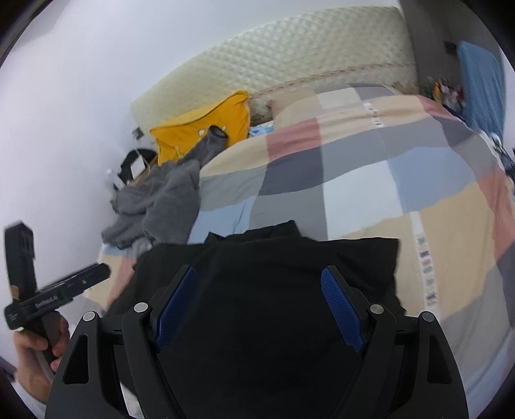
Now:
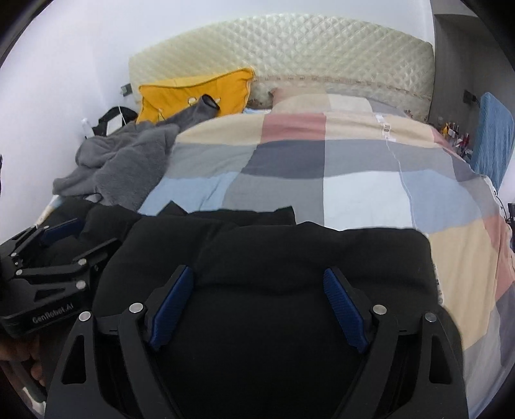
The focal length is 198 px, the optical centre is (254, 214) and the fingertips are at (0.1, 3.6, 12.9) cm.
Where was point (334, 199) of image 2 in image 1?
[334, 202]
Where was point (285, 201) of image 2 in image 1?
[295, 213]
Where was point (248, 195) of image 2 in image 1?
[267, 213]
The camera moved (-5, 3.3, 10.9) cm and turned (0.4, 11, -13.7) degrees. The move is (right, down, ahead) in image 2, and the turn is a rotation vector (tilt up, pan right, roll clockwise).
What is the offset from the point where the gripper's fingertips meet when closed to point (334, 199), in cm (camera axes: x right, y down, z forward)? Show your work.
Match in image 1: (334, 202)
Lens distortion: small
Without the rotation = (334, 202) rotated by (-0.4, -11, 13.7) degrees = (293, 218)
Parallax in x = 293 − 334 = -41 px
Pixels from centre = 293 − 254 = 39 px
Depth = (focal length × move right − pixels from centre × move ahead) ÷ parallax = (198 × (-5) − 39 × 10.9) ÷ (-41) = (-990 − 425.1) ÷ (-41) = -1415.1 ÷ (-41) = 34.5 cm
Right of the camera ≈ 14.7 cm
Down from the camera ≈ -2.7 cm
From the fingertips = (right, down, depth) − fingertips = (14.7, -2.7, 34.5) − (0.1, 3.6, 12.9) = (14.6, -6.3, 21.6) cm
If I closed now, would that point be between the fingertips? no
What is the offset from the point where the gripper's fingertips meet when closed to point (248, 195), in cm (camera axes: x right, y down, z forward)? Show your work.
Match in image 1: (267, 213)
Lens distortion: small
Without the rotation = (267, 213) rotated by (-0.4, -11, 13.7) degrees = (229, 213)
Parallax in x = 229 − 248 = -19 px
Pixels from centre = 229 − 254 = -25 px
Depth = (focal length × move right − pixels from centre × move ahead) ÷ parallax = (198 × (-5) − (-25) × 10.9) ÷ (-19) = (-990 − (-272.5)) ÷ (-19) = -717.5 ÷ (-19) = 37.8 cm
Right of the camera ≈ -1.1 cm
Down from the camera ≈ -3.8 cm
From the fingertips = (right, down, depth) − fingertips = (-1.1, -3.8, 37.8) − (0.1, 3.6, 12.9) = (-1.2, -7.4, 24.9) cm
If I closed now, would that point be between the fingertips? no
